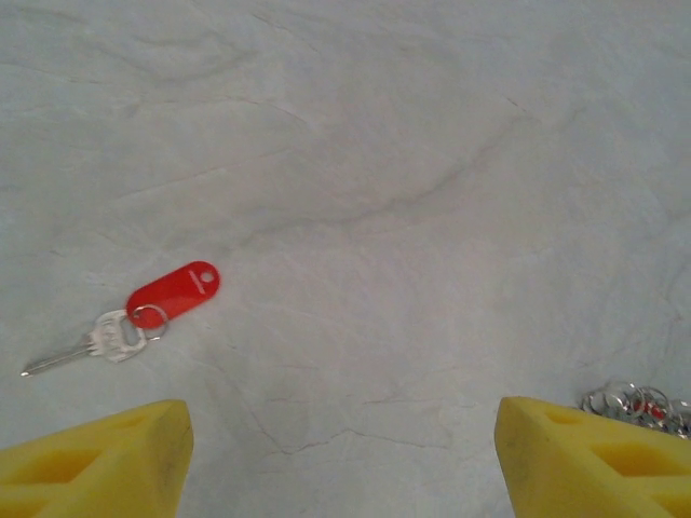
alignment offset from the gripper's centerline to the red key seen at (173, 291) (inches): left by 3.4; down by 1.5
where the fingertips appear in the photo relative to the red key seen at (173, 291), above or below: below
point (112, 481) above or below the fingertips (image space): below
